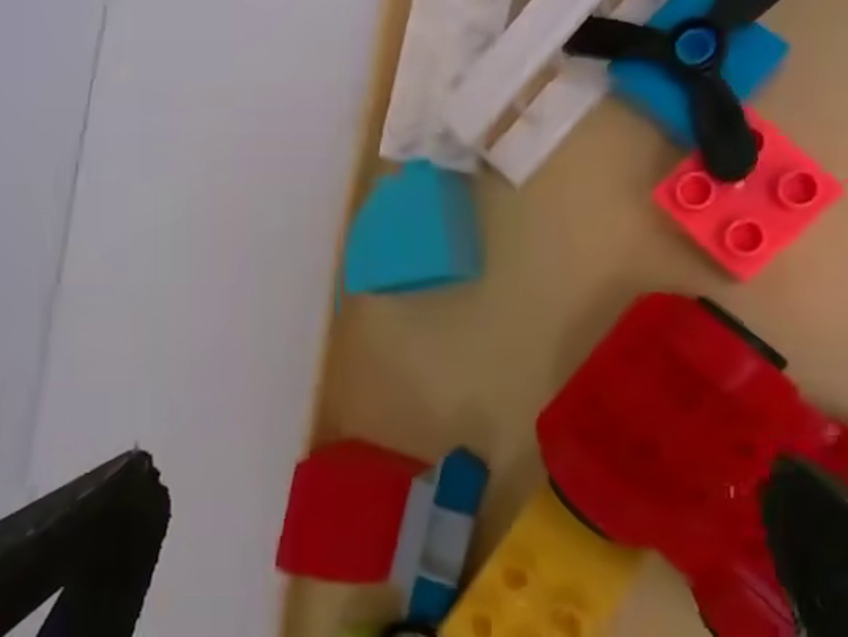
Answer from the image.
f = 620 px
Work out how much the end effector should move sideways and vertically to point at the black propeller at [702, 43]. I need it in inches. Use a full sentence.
The gripper is lined up with the black propeller at [702, 43] once it moves 2.4 inches to the right and 2.2 inches up.
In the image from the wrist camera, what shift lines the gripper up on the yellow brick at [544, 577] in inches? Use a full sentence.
The end effector points straight at the yellow brick at [544, 577] after shifting 0.9 inches to the right and 2.9 inches down.
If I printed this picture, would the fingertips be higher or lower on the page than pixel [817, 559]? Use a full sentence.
In the picture, the fingertips appear higher than pixel [817, 559].
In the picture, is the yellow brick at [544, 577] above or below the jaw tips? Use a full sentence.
In the picture, the yellow brick at [544, 577] is below the jaw tips.
